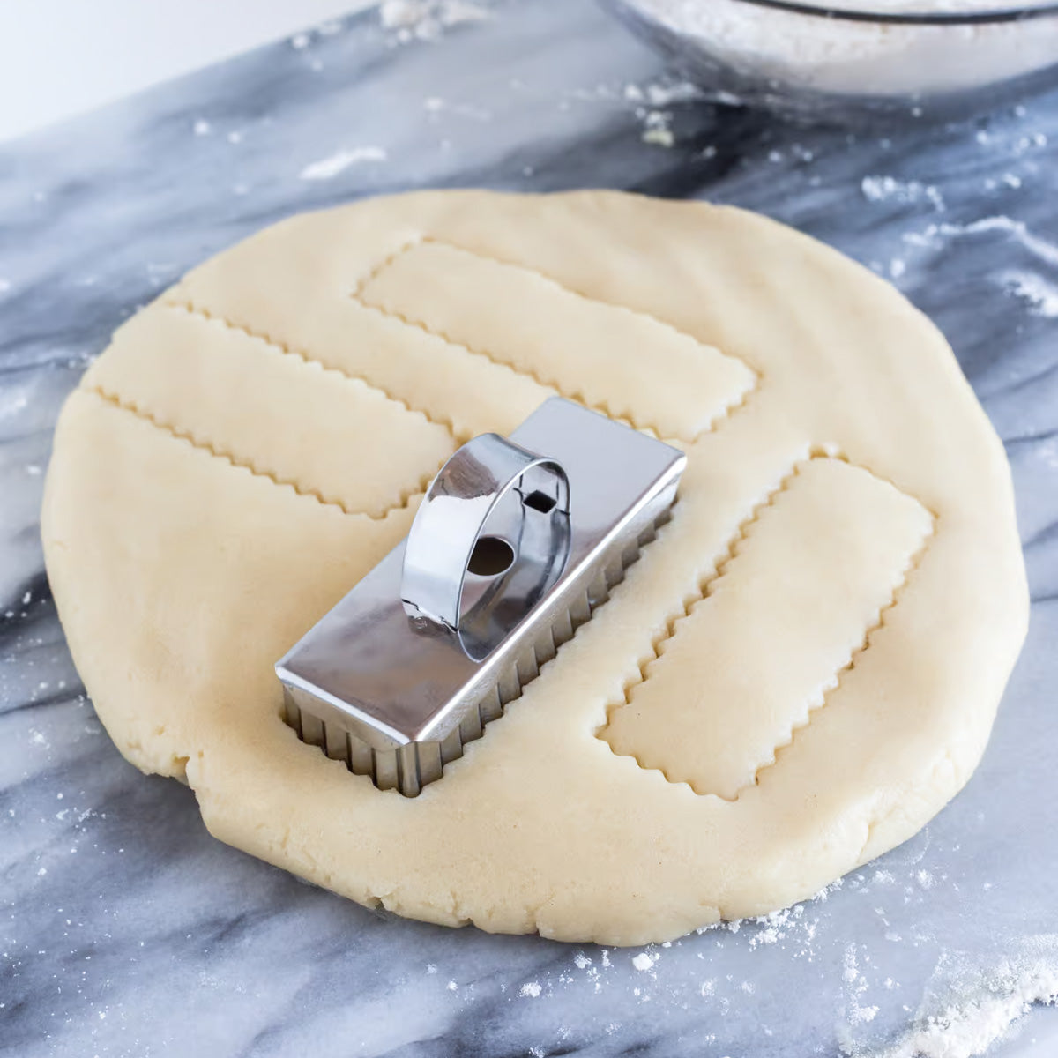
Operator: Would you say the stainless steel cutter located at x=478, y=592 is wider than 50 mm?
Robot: No
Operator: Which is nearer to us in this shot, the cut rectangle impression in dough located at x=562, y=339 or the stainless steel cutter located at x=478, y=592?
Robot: The stainless steel cutter
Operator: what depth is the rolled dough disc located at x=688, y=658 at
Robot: 327 mm
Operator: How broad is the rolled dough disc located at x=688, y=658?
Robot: 176 mm
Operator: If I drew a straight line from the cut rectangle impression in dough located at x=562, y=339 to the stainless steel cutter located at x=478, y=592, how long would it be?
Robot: 79 mm
